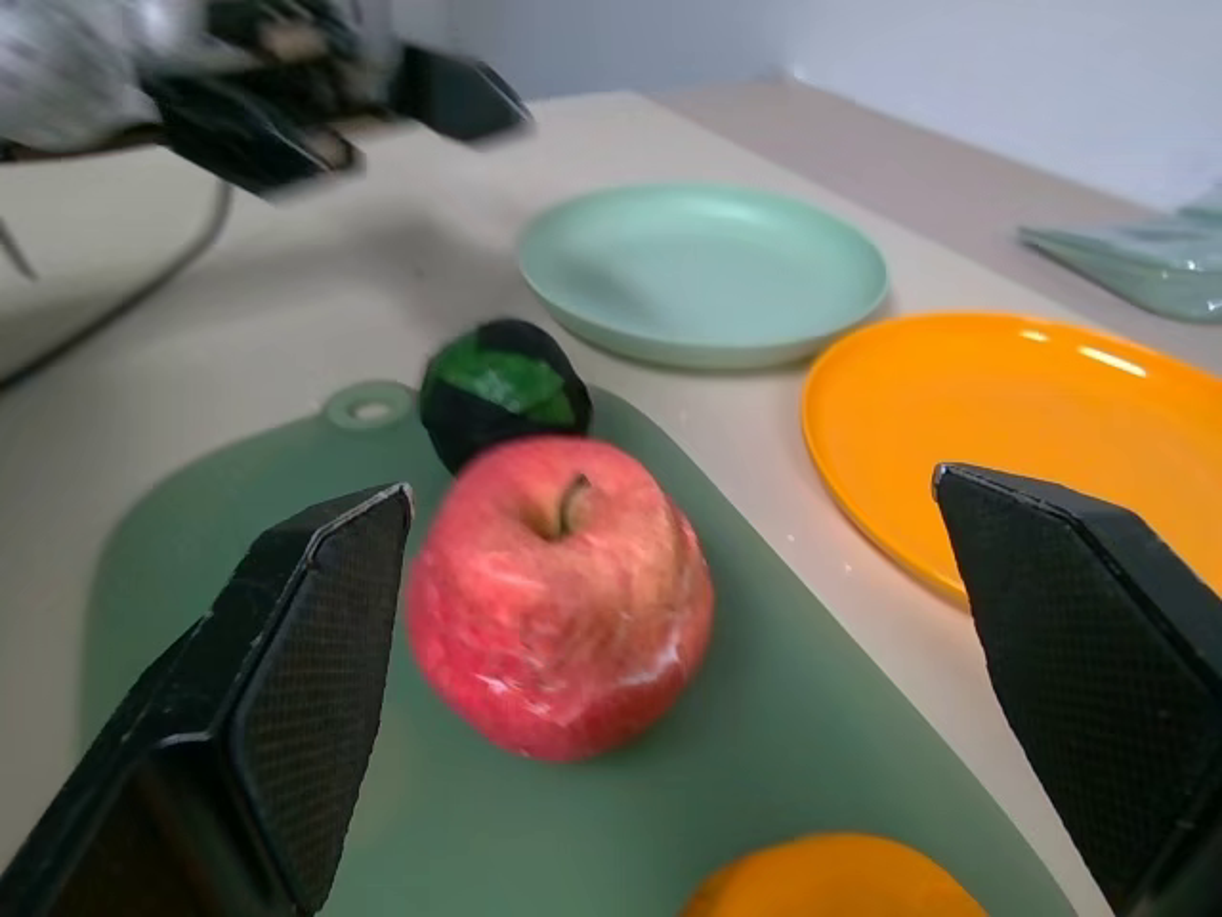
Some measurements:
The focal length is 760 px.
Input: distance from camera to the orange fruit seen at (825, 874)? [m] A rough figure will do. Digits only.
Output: 0.14
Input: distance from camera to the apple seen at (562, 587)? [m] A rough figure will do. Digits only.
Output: 0.17
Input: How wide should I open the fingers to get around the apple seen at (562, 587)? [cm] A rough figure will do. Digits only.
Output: 8
